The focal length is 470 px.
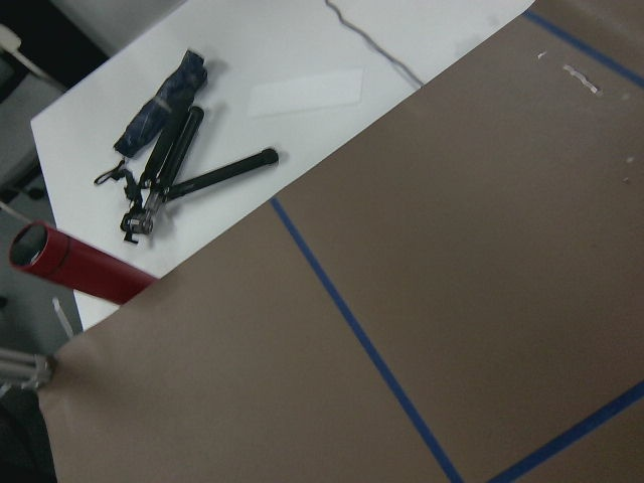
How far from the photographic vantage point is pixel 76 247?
578 mm

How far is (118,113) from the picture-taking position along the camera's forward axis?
3.294ft

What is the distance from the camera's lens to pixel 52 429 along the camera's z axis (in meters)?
0.59

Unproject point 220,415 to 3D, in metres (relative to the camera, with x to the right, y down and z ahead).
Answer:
(-0.112, 0.188, 0.514)

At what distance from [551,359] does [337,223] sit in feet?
0.88

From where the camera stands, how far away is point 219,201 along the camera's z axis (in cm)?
78.0

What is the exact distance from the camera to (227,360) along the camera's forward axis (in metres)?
0.54

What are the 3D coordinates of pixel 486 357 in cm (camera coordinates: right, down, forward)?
(15.5, 10.7, 44.3)

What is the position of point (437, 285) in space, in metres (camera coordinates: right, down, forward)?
(0.120, 0.043, 0.489)

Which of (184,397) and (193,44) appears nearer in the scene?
(184,397)

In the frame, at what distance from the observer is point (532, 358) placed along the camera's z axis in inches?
16.86

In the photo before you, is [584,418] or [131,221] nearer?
[584,418]

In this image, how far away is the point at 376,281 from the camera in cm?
51.5

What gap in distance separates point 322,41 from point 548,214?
569 mm

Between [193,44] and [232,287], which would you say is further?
[193,44]

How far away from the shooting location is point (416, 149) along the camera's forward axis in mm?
568

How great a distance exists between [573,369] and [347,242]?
0.26 meters

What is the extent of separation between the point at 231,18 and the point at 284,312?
743 millimetres

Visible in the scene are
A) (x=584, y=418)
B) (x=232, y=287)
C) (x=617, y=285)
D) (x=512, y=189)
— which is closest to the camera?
(x=584, y=418)

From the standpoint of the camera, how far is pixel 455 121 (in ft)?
1.85

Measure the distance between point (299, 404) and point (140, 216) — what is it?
44.9 cm

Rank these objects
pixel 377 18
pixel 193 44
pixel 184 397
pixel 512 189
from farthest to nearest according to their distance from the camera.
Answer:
pixel 193 44 → pixel 377 18 → pixel 184 397 → pixel 512 189

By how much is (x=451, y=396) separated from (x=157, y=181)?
23.65 inches
